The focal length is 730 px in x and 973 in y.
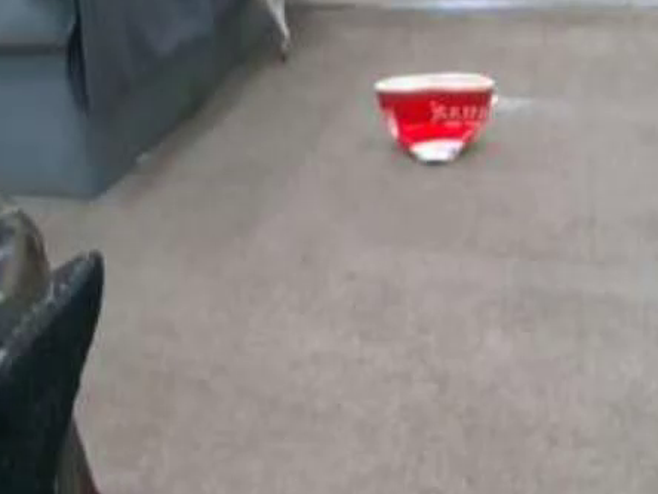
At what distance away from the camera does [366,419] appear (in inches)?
24.34

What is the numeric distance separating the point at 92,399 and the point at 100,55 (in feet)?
1.195

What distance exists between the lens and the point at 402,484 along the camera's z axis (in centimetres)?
55.5

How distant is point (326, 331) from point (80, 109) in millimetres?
397

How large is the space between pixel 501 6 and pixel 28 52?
2.994 ft

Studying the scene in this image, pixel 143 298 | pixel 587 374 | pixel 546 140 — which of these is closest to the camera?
pixel 587 374

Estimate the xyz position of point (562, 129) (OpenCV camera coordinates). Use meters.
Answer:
(0.327, -0.121, 1.026)

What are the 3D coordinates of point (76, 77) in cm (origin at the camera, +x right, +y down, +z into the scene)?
(-30.7, -15.3, 88.5)

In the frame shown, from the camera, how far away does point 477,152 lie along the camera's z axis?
995mm

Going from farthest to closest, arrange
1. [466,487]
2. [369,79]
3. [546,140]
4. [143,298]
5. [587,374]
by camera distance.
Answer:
[369,79] > [546,140] > [143,298] > [587,374] > [466,487]

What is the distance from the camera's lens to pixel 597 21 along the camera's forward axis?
133.5 centimetres

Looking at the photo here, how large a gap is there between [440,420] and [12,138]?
685 millimetres

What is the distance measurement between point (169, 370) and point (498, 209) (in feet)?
1.361

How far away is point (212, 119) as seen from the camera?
115.4cm

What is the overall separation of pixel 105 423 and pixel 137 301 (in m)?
0.167

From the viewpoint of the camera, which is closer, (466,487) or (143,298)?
(466,487)

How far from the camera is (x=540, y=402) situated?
62.2 cm

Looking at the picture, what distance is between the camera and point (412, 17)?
1.454 metres

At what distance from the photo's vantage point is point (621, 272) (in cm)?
75.3

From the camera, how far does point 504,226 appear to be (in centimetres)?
84.8

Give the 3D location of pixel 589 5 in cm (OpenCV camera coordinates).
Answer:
(50.0, -34.5, 141.2)

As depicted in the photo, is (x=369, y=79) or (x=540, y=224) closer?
(x=540, y=224)
